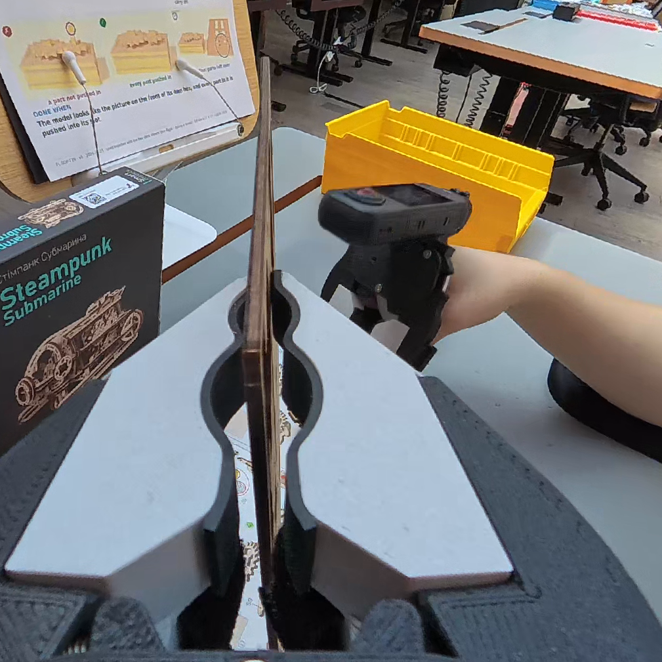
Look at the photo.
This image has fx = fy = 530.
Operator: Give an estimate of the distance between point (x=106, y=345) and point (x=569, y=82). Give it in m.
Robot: Approximately 1.849 m
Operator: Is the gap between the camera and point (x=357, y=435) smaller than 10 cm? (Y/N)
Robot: Y
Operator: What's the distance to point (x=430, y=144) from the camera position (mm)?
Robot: Approximately 889 mm
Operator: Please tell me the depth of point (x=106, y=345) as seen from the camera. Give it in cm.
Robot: Approximately 37.5 cm
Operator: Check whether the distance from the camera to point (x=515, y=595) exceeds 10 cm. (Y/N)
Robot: N
